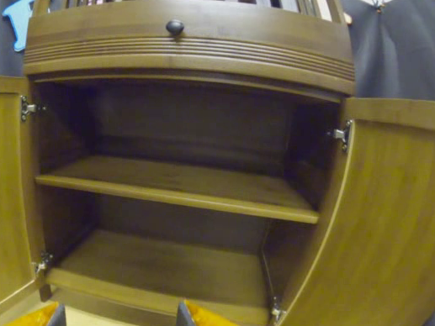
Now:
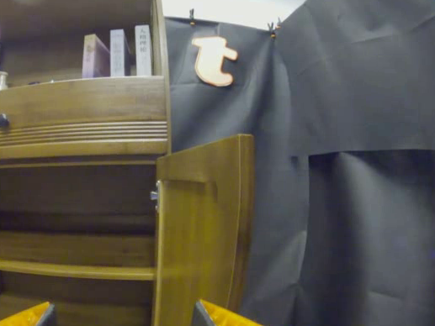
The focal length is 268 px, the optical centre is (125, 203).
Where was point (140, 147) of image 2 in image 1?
[330, 83]
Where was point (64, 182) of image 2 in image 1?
[190, 113]
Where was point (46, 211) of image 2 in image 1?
[167, 142]
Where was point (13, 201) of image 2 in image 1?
[128, 128]
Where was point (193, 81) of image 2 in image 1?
hidden
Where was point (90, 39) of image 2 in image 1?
out of view
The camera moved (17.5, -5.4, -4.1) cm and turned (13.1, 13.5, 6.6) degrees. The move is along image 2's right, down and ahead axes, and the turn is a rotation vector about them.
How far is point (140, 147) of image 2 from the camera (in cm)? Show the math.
Match in image 1: (330, 83)
Lens distortion: too large to triangulate
Depth by eye ≈ 40.7 cm
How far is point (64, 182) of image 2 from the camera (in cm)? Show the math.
Match in image 1: (190, 113)
Lens distortion: too large to triangulate
Depth by eye ≈ 82.0 cm
